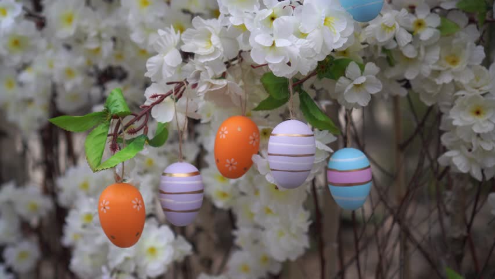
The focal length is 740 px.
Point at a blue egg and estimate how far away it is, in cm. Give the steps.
Pixel: (349, 178)
Edge pixels: (347, 148), (351, 210)
Apparent span = √((351 − 347)² + (210 − 148)²) = 62 px
True span ≈ 5.7 cm
Distance = focal length × true span ÷ apparent span = 740 × 5.7 ÷ 62 = 68.0 cm
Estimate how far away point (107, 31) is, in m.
0.965
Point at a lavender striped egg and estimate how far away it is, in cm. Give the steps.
Pixel: (291, 153)
Edge pixels: (288, 188), (293, 120)
Apparent span = √((293 − 288)² + (188 − 120)²) = 68 px
True span ≈ 6.1 cm
Distance = focal length × true span ÷ apparent span = 740 × 6.1 ÷ 68 = 66.4 cm
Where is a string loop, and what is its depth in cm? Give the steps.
Pixel: (291, 100)
Edge pixels: (290, 78), (291, 118)
Apparent span = √((291 − 290)² + (118 − 78)²) = 40 px
True span ≈ 3.6 cm
Distance = focal length × true span ÷ apparent span = 740 × 3.6 ÷ 40 = 66.6 cm
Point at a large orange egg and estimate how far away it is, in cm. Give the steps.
Pixel: (122, 214)
Edge pixels: (118, 183), (126, 247)
Apparent span = √((126 − 118)² + (247 − 183)²) = 64 px
True span ≈ 5.8 cm
Distance = focal length × true span ÷ apparent span = 740 × 5.8 ÷ 64 = 67.1 cm
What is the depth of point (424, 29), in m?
0.752
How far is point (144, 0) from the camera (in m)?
0.866
